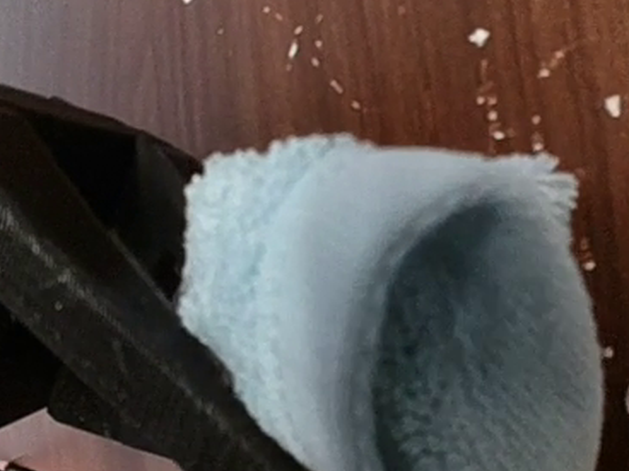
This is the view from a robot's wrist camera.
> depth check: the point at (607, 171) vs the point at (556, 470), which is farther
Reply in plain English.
From the camera's viewpoint, the farther of the point at (607, 171) and the point at (556, 470) is the point at (607, 171).
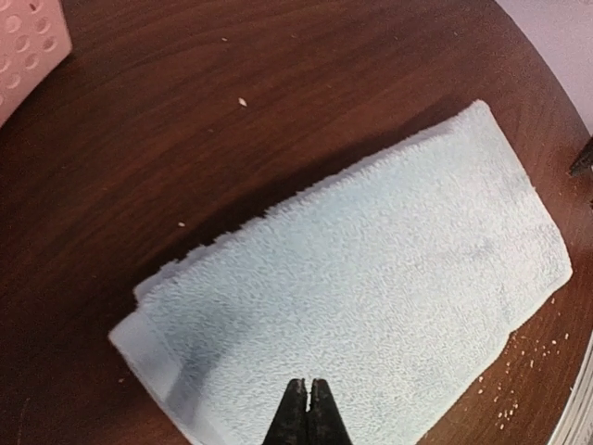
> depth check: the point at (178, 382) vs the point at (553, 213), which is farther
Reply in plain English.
From the camera's viewpoint, the farther of the point at (178, 382) and the point at (553, 213) is the point at (553, 213).
